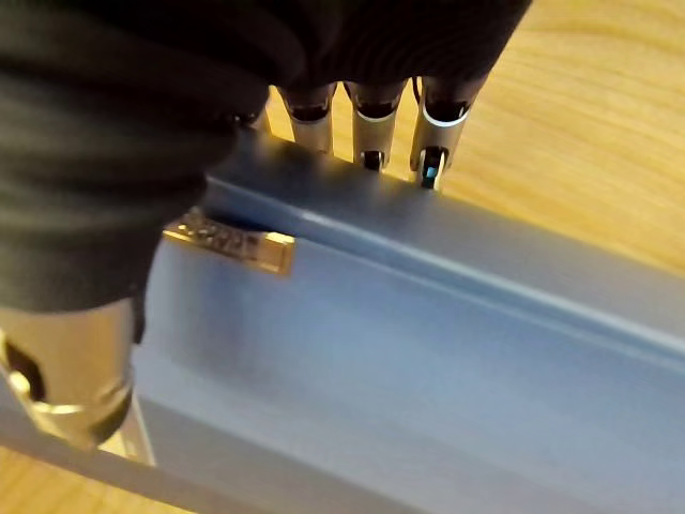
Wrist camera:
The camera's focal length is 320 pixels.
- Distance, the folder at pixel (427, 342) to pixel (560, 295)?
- 0.036 meters.
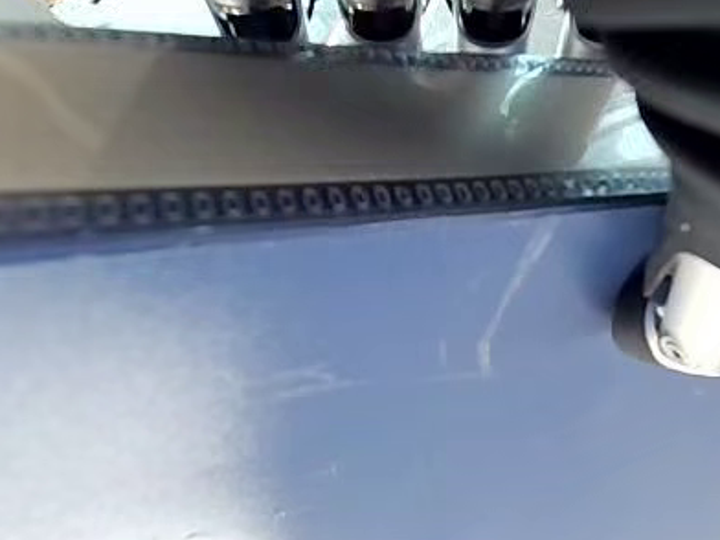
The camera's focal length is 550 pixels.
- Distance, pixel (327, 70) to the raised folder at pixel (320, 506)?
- 0.086 meters.
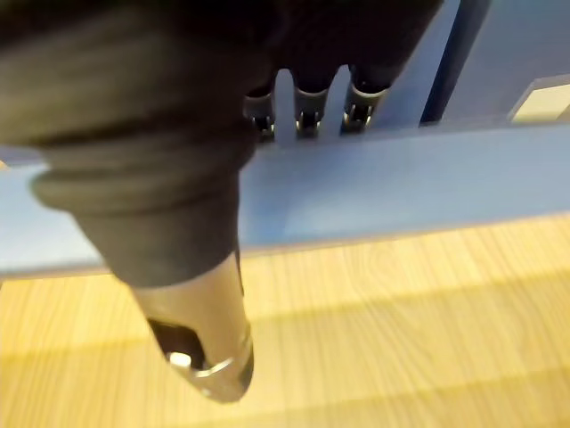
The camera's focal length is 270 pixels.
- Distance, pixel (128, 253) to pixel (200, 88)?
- 0.035 meters.
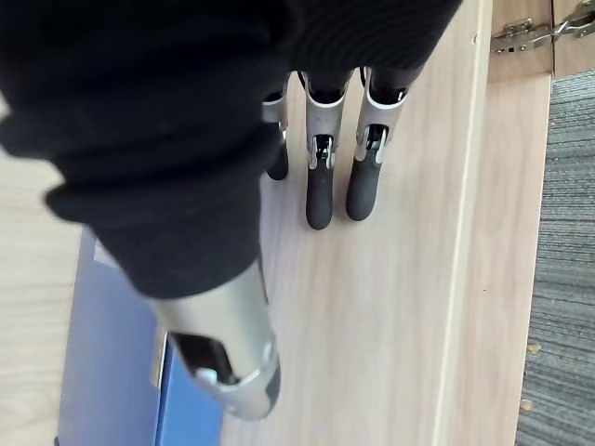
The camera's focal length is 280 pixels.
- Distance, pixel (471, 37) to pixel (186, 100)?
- 0.151 meters.
